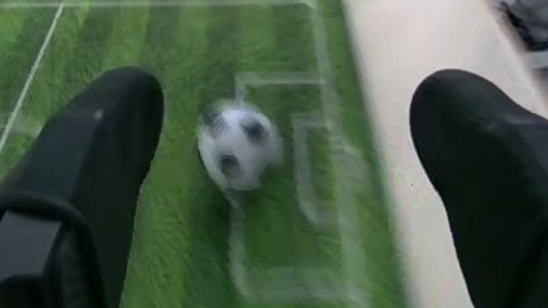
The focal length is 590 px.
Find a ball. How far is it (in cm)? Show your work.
Pixel: (239, 145)
Opposite edges: (207, 173), (265, 115)
Apparent span = sqrt((265 - 207)**2 + (173 - 115)**2) = 82 px
True span ~ 2.4 cm
Depth = focal length * true span / apparent span = 590 * 2.4 / 82 = 17.3 cm
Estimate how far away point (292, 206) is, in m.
0.163
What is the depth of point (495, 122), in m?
0.079
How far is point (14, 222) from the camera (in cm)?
6.5
